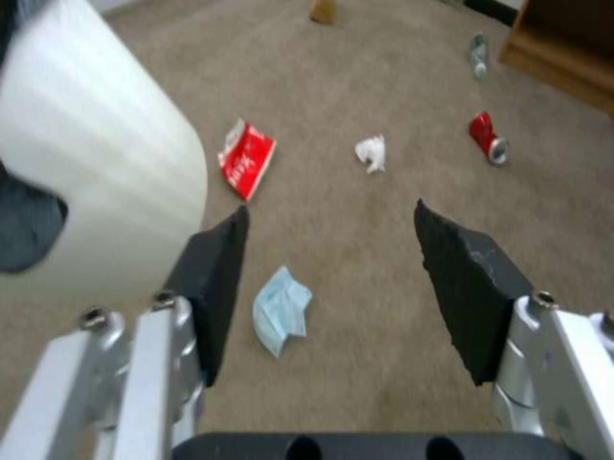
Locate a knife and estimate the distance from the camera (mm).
I can't spot any knife.
